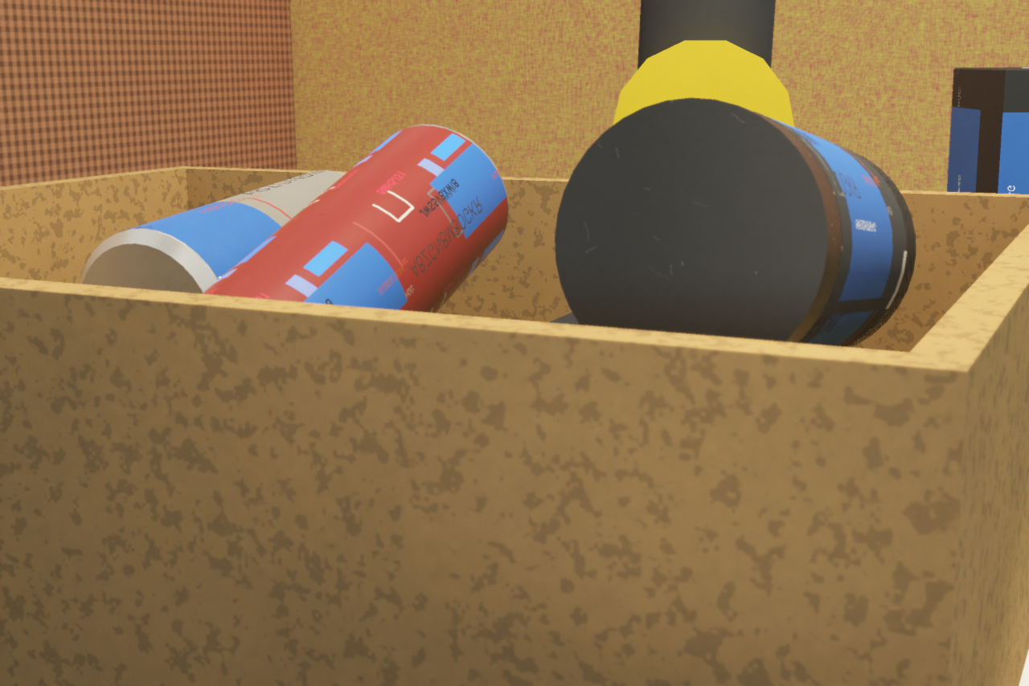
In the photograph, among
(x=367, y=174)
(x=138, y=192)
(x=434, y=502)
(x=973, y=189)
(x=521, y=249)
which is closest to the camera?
(x=434, y=502)

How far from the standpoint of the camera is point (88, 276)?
18.35 inches

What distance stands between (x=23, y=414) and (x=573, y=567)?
0.448 ft

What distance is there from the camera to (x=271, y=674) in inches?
11.55

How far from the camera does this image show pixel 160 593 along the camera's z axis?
0.303m

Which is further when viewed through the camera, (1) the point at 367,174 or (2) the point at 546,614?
(1) the point at 367,174

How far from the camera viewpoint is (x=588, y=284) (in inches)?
13.04

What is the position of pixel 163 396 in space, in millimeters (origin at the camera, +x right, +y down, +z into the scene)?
(-75, 11, 292)

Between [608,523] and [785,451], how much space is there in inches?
1.45

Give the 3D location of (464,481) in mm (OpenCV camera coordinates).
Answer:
(-10, 27, 263)

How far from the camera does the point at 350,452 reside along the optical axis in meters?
0.273

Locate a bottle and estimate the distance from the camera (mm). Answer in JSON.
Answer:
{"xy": [731, 230], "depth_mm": 316}

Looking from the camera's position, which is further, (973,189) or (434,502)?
(973,189)

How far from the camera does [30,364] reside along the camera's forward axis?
30.7 centimetres

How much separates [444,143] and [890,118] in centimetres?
327.5

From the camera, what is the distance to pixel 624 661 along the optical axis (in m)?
0.255

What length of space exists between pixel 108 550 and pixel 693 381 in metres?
0.146

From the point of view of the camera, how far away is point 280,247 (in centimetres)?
39.5
